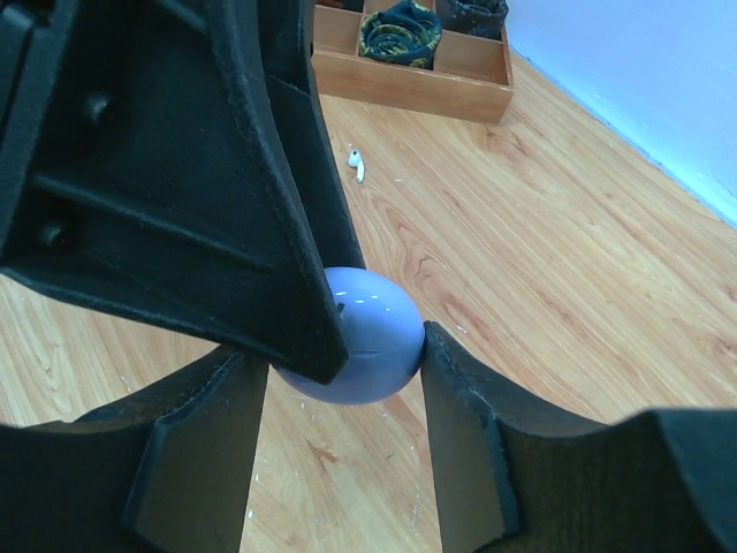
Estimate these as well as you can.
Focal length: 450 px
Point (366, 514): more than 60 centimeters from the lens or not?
no
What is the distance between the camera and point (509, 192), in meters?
0.462 meters, roughly.
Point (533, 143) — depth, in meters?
Approximately 0.510 meters.
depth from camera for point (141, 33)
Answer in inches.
Point (141, 33) sits about 3.2 inches away.
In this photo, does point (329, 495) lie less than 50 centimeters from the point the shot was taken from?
yes
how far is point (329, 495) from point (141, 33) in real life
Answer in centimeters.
28.1 centimeters or so.
